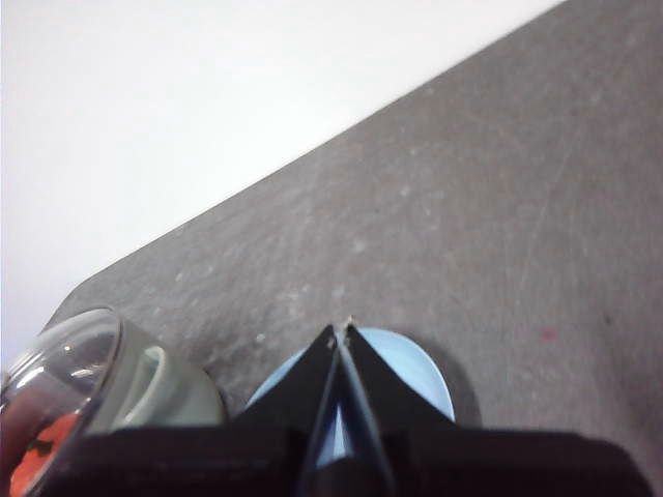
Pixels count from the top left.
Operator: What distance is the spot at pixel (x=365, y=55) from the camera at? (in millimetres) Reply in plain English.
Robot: The spot at pixel (x=365, y=55) lies at roughly 720 mm from the camera.
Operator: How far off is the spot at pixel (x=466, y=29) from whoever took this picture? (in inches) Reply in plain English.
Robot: From the viewpoint of this photo, the spot at pixel (x=466, y=29) is 27.2 in away.
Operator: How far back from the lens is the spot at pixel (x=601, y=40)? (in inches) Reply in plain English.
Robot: From the lens, the spot at pixel (x=601, y=40) is about 20.7 in away.
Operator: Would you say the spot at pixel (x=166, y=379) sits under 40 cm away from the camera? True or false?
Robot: True
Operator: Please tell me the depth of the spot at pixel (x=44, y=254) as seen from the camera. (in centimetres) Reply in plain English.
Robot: The camera is separated from the spot at pixel (x=44, y=254) by 99.9 cm.
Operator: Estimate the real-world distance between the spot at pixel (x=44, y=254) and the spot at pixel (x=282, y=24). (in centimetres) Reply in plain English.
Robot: The direct distance between the spot at pixel (x=44, y=254) and the spot at pixel (x=282, y=24) works out to 71.1 cm.
